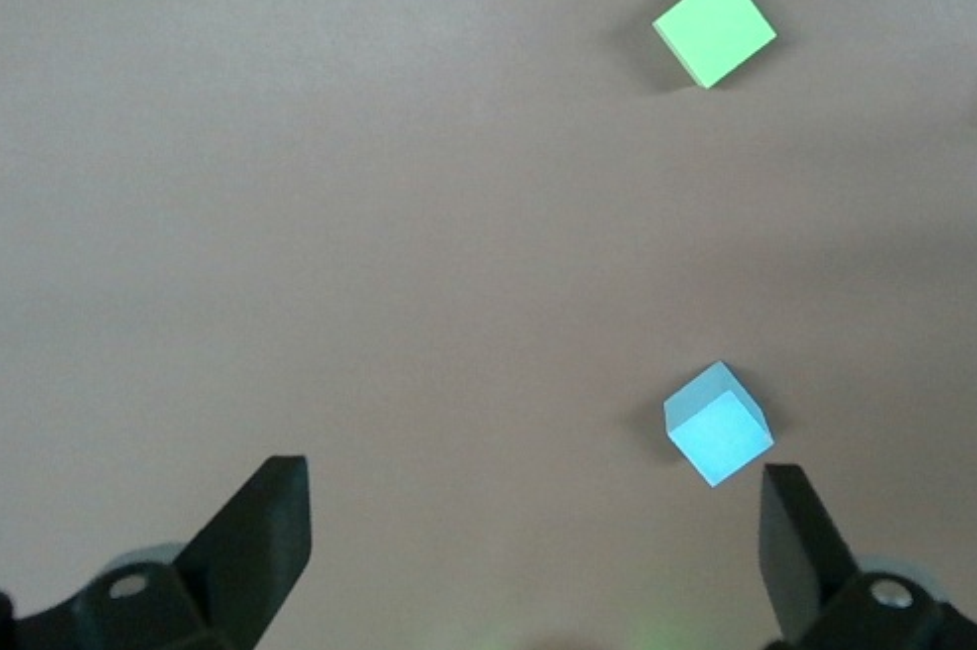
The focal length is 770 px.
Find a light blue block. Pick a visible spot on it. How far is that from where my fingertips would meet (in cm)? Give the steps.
Where the fingertips would meet: at (536, 502), depth ≈ 16.4 cm
Light blue block: at (718, 423), depth ≈ 59.7 cm
Ahead = object depth - fingertip depth = 59.7 - 16.4 = 43.3 cm
Right of the fingertips ≈ 11.4 cm
Down from the fingertips ≈ 10.1 cm
Straight-line distance = sqrt(ahead^2 + right^2 + down^2) = sqrt(43.3^2 + 11.4^2 + 10.1^2) = 45.9 cm
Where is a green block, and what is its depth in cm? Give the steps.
Position in the image: (712, 30)
Opposite edges: (678, 58), (750, 0)
Size in the image = sqrt((750 - 678)^2 + (58 - 0)^2) = 92 px
Real size ≈ 6.4 cm
Distance = focal length * real size / size in the image = 770 * 6.4 / 92 = 53.6 cm
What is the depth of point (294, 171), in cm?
63.1
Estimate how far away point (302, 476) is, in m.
0.150
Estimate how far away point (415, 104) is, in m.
0.616
